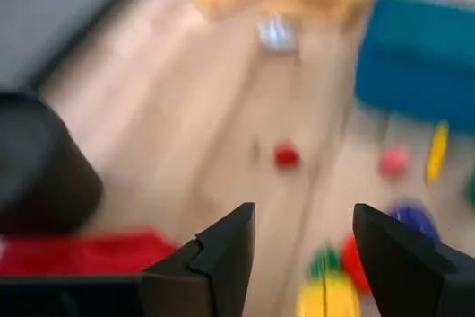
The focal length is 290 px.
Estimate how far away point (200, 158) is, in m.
0.332
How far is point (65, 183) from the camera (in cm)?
24.9
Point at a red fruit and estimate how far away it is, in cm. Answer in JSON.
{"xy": [352, 268], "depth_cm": 24.3}
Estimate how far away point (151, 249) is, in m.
0.264
